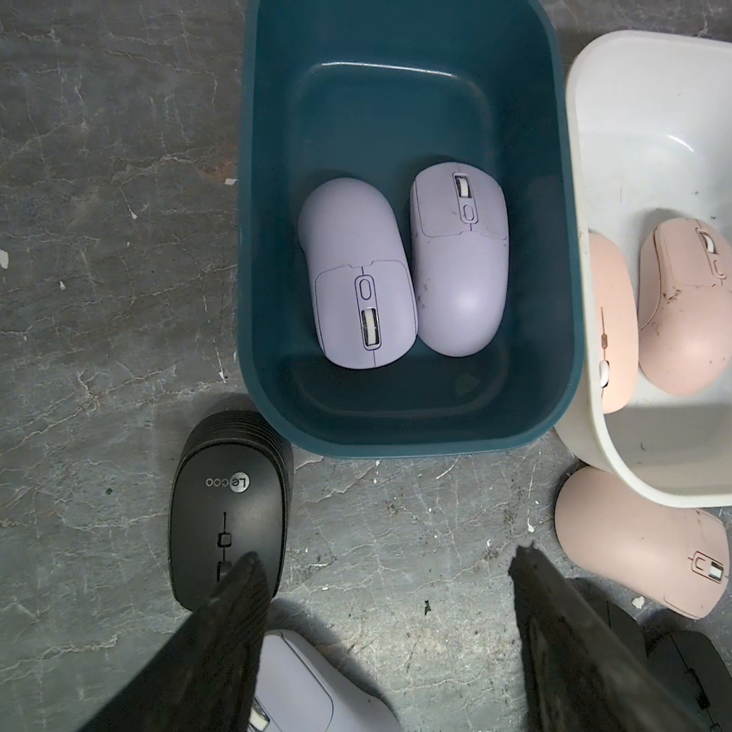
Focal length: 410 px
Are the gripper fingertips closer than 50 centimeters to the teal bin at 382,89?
yes
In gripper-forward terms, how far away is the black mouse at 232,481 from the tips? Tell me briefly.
Estimated 9.3 centimeters.
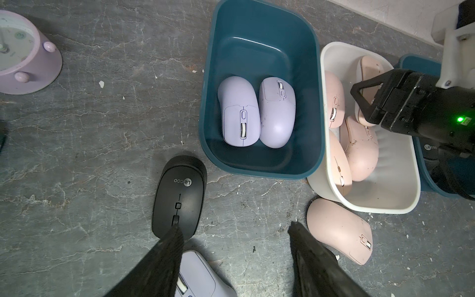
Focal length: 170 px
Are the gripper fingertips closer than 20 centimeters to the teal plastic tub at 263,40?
no
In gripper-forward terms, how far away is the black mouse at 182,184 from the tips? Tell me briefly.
Estimated 9.7 centimeters.
